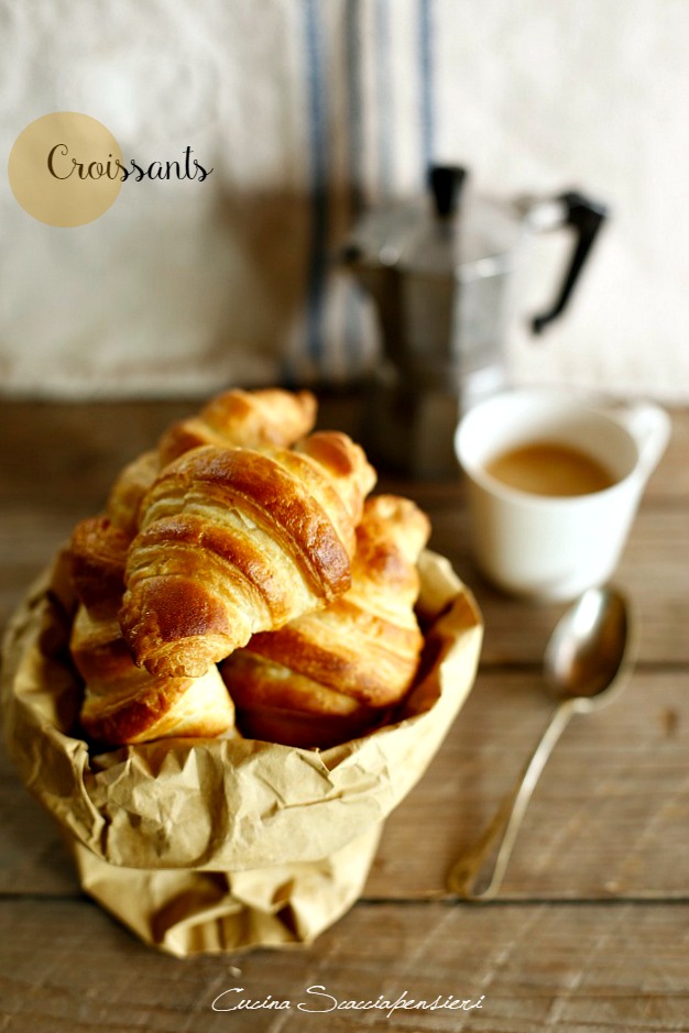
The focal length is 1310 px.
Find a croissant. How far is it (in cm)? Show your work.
Location: (239, 548)
Edges: (127, 640), (360, 449)
Span in the image = √((360 − 127)² + (640 − 449)²) = 301 px
Actual span ≈ 8.7 cm
Distance from the camera = focal length × actual span / span in the image = 1310 × 8.7 / 301 = 37.9 cm
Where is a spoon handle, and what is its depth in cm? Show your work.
Location: (506, 821)
Edges: (465, 898), (570, 700)
Span in the image = √((570 − 465)² + (898 − 700)²) = 224 px
Actual span ≈ 7.4 cm
Distance from the camera = focal length × actual span / span in the image = 1310 × 7.4 / 224 = 43.3 cm
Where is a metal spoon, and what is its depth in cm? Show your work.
Location: (577, 691)
Edges: (469, 898), (619, 592)
Span in the image = √((619 − 469)² + (898 − 592)²) = 341 px
Actual span ≈ 12.4 cm
Distance from the camera = focal length × actual span / span in the image = 1310 × 12.4 / 341 = 47.6 cm
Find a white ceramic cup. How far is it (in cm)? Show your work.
Location: (556, 523)
Edges: (510, 591), (595, 399)
Span in the image = √((595 − 510)² + (591 − 399)²) = 210 px
Actual span ≈ 8.0 cm
Distance from the camera = focal length × actual span / span in the image = 1310 × 8.0 / 210 = 49.9 cm
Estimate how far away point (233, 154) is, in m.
0.56
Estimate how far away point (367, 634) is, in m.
0.40
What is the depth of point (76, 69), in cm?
52.6
